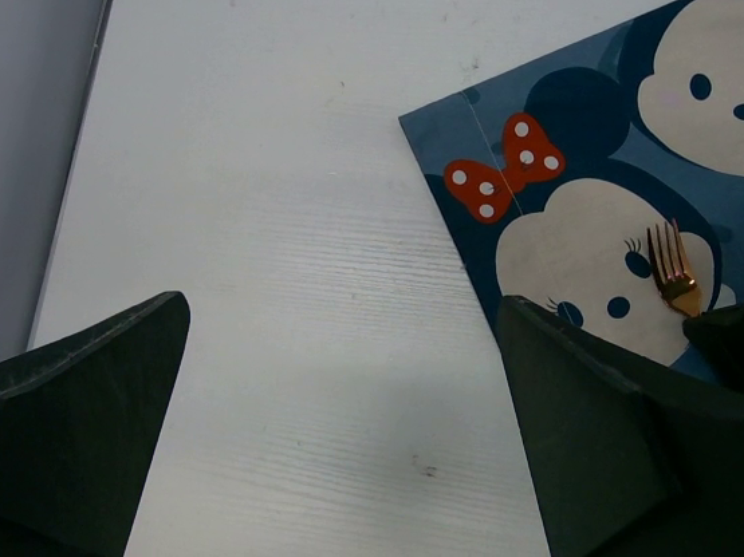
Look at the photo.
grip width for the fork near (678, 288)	0.024 m
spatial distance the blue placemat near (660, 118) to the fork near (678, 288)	0.114 m
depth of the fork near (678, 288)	0.325 m
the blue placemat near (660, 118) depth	0.347 m
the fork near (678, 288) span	0.060 m
